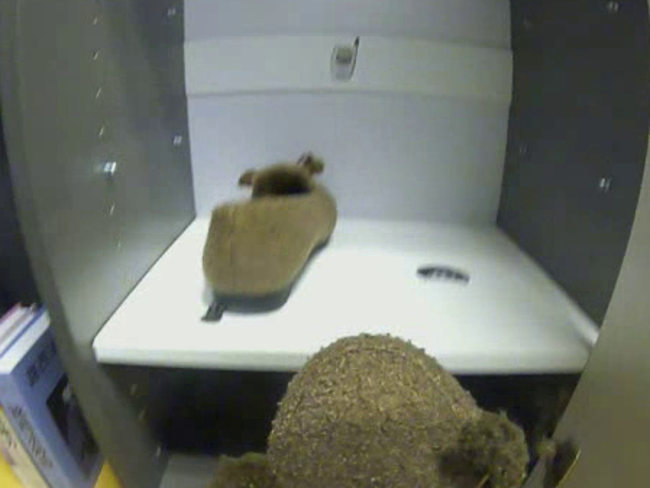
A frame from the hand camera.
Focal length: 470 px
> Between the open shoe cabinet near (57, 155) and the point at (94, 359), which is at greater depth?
the point at (94, 359)
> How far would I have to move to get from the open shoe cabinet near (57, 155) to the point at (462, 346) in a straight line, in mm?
276 mm
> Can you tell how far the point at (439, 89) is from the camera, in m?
0.459 m
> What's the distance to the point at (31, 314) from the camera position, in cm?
44.5 cm
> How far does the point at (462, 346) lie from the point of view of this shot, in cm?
28.5 cm
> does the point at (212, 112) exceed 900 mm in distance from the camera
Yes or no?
no
